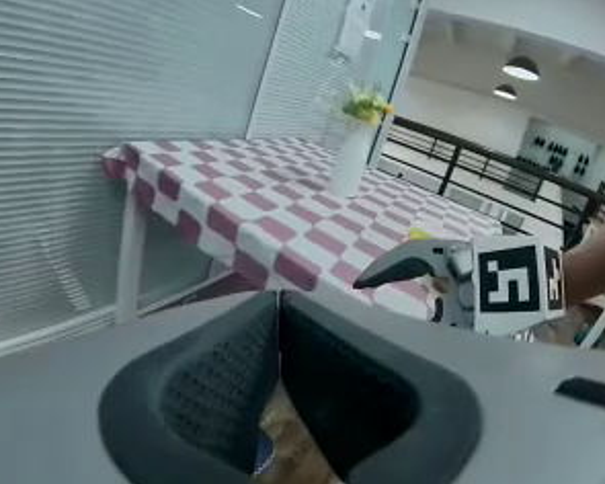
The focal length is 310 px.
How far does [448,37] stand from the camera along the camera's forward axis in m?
4.118

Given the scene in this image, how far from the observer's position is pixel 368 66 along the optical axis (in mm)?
1924

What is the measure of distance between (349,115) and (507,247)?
2.488ft

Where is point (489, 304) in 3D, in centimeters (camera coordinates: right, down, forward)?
(15.6, 6.0, 25.4)

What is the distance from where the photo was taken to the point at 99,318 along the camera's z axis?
1.086 m

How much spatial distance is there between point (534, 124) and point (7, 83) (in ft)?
19.857

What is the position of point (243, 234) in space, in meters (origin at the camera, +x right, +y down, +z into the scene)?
(-0.119, -0.012, 0.625)

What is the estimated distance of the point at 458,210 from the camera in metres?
1.265

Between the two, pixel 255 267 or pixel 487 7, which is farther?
pixel 487 7

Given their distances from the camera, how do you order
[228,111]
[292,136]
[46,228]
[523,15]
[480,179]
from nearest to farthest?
[46,228], [228,111], [292,136], [523,15], [480,179]

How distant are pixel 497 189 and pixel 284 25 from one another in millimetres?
3580

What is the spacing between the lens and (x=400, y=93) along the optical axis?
2811 millimetres

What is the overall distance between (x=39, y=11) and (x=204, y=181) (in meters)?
0.563

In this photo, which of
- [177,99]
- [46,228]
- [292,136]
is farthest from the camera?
[292,136]

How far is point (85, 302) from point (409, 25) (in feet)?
10.492

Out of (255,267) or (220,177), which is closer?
(255,267)

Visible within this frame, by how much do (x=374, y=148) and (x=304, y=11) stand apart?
6.799 ft

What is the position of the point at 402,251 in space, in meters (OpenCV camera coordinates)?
(0.111, 0.013, 0.349)

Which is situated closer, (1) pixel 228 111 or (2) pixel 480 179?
(1) pixel 228 111

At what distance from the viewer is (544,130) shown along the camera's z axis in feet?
13.706

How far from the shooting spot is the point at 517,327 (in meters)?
0.230

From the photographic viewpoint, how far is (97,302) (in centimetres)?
103.9

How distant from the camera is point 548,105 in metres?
3.835
